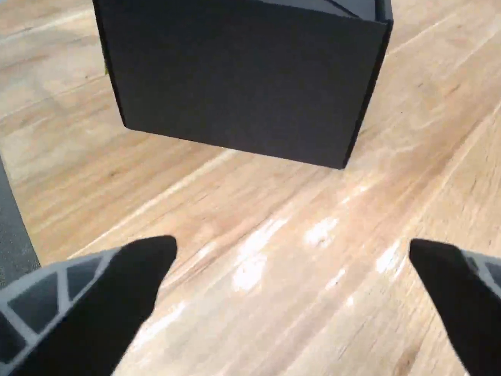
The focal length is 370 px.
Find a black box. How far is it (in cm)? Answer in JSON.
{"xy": [268, 75], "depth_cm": 29.2}
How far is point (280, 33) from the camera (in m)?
0.266
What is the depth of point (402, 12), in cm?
65.9
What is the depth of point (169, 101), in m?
0.324
